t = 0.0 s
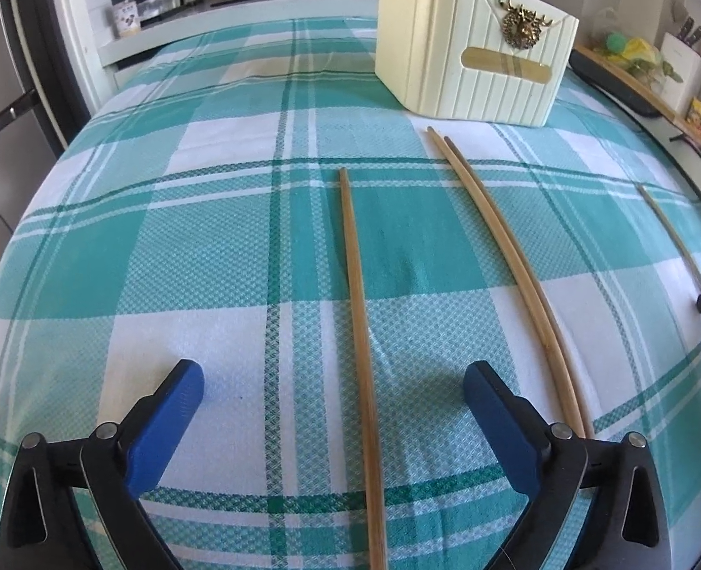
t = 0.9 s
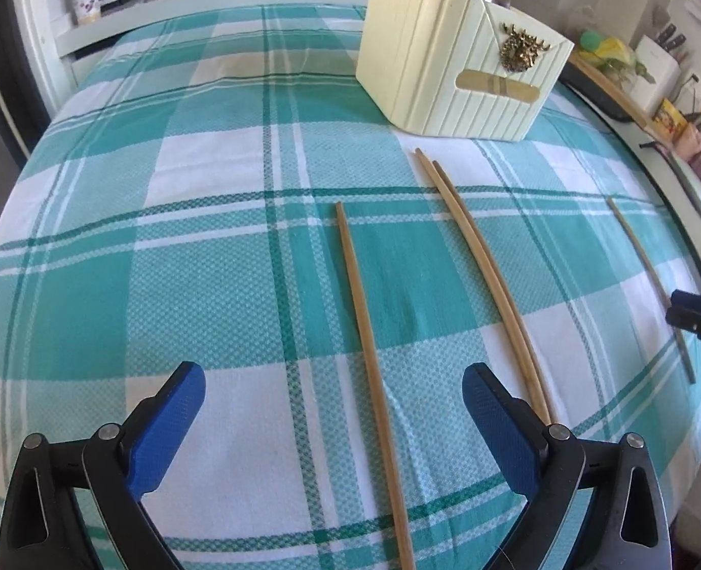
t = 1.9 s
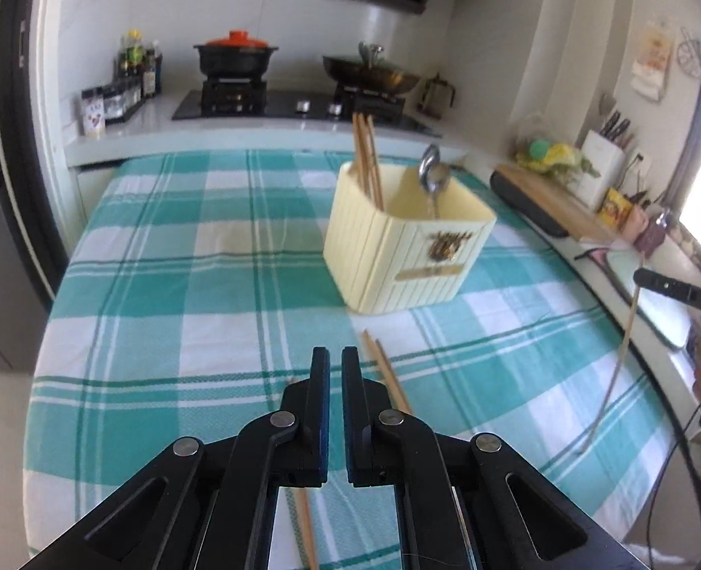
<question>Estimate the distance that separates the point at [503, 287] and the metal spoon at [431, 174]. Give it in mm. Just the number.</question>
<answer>210</answer>
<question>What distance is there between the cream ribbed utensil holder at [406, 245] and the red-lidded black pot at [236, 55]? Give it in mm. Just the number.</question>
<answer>733</answer>
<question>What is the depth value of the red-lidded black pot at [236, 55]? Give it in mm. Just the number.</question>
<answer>614</answer>
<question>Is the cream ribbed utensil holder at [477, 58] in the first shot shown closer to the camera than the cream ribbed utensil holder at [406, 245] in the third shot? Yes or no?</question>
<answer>Yes.</answer>
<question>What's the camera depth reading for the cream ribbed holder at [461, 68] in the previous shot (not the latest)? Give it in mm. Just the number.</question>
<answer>172</answer>
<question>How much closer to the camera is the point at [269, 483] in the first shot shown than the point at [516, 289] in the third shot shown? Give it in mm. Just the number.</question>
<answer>365</answer>
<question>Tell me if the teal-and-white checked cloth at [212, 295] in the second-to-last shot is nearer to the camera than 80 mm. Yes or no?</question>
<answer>No.</answer>
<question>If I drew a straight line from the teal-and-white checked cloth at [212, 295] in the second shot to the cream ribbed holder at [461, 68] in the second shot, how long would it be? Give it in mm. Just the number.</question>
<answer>216</answer>
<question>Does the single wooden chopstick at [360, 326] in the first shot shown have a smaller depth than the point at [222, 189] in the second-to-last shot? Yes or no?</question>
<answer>Yes.</answer>
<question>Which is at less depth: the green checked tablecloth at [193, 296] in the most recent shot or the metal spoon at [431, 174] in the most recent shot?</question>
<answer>green checked tablecloth</answer>
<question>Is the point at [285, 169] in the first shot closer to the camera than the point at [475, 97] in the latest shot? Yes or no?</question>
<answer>Yes.</answer>
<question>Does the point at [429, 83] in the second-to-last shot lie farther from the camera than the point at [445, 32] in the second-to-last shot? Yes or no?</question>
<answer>Yes.</answer>
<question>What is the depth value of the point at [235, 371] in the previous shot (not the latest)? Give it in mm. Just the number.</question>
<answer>125</answer>
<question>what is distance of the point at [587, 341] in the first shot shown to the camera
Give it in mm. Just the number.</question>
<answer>121</answer>
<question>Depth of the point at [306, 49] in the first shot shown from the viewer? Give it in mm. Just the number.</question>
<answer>322</answer>
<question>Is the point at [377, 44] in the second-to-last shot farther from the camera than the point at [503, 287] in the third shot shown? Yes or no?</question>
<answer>No.</answer>
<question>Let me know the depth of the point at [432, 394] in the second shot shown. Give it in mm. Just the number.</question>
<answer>135</answer>
